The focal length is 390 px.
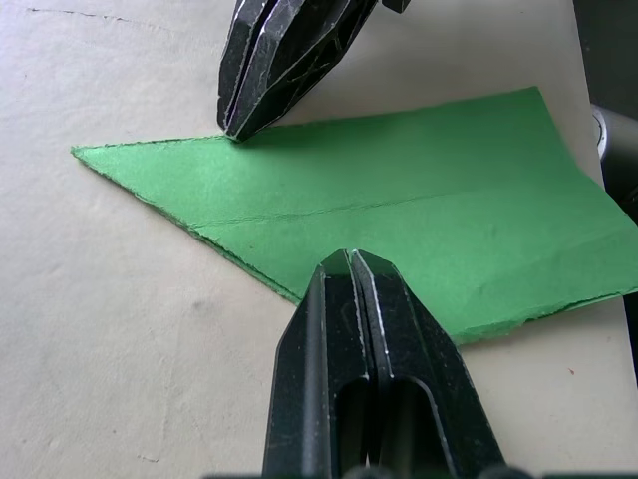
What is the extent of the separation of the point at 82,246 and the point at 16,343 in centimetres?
2.6

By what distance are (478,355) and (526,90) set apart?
10.3 cm

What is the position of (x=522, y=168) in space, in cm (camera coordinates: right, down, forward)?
(6.6, -2.3, 12.7)

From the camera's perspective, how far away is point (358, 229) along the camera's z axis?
4.33 inches

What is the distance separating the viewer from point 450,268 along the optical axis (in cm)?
10.8

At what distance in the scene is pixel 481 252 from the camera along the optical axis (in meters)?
0.111

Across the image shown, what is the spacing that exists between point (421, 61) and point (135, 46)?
0.330ft

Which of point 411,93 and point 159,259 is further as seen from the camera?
point 411,93

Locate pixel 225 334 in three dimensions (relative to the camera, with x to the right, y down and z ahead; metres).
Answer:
(-0.023, 0.024, 0.097)

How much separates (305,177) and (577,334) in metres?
0.088

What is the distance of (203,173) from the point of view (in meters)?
0.113

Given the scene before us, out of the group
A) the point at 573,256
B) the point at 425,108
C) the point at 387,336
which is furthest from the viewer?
the point at 425,108

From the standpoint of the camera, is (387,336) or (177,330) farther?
(177,330)

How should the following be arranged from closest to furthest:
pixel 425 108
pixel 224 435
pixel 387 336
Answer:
pixel 387 336 → pixel 224 435 → pixel 425 108

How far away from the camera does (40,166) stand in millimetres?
109

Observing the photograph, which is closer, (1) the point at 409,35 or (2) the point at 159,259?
(2) the point at 159,259

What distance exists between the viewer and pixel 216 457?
8.6 centimetres

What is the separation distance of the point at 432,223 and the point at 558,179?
49mm

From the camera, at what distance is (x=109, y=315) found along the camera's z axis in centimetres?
9.5

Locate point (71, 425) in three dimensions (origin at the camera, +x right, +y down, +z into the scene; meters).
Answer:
(-0.055, 0.041, 0.085)

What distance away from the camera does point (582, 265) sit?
111mm

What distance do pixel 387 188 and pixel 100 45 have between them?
0.107 m

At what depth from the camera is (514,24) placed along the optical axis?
0.159 meters
